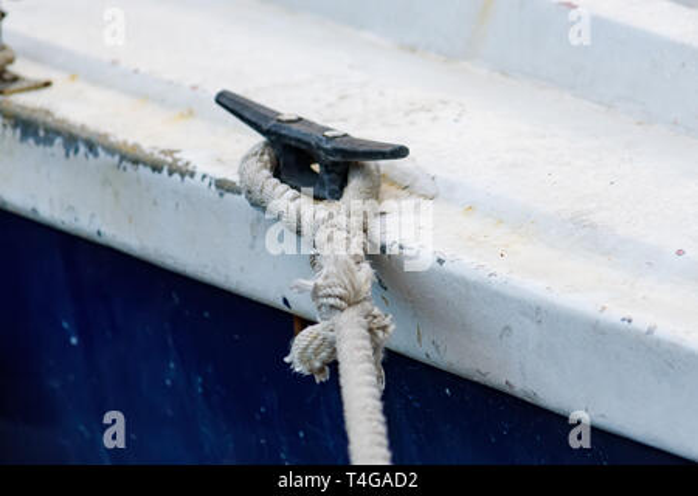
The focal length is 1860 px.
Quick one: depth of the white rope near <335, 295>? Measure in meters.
1.391m
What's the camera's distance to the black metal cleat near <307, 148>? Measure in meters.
1.507m
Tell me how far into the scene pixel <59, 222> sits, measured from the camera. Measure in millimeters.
1689mm
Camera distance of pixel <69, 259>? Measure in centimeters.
174.3cm
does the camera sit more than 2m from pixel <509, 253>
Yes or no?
No
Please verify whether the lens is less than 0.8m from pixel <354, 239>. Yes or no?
No
